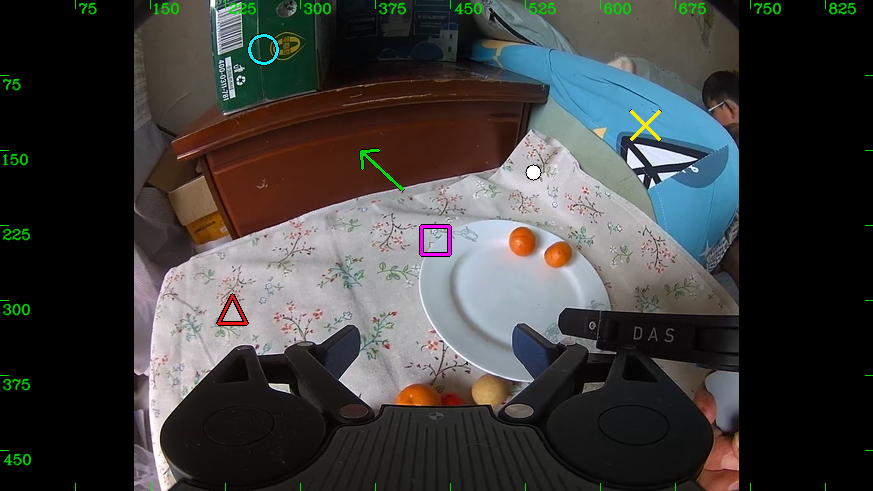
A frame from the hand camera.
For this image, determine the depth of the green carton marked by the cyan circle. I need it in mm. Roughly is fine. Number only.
176

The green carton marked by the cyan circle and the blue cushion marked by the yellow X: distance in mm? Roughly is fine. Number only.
405

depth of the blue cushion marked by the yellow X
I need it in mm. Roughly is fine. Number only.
222

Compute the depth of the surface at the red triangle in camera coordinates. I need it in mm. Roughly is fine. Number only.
248

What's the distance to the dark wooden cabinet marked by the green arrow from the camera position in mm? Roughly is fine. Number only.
321

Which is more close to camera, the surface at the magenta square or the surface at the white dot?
surface at the magenta square

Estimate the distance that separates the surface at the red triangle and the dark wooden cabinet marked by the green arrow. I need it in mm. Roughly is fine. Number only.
241

